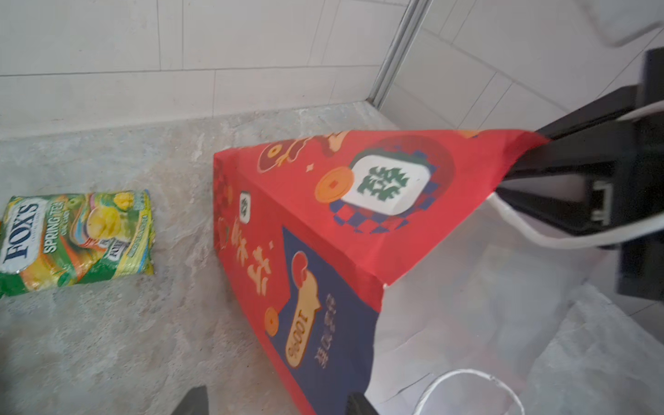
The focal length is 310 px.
Query: How far from point column 270, row 342 is point column 355, row 232?
A) 0.123 meters B) 0.026 meters C) 0.056 meters
Result: A) 0.123 meters
Query: Is the camera closer to point column 508, row 10 than to point column 625, row 372?
A) No B) Yes
Result: A) No
Query: Camera-to-point column 135, row 296 range?
A) 0.410 meters B) 0.857 meters C) 0.593 meters D) 0.284 meters
Result: D) 0.284 meters
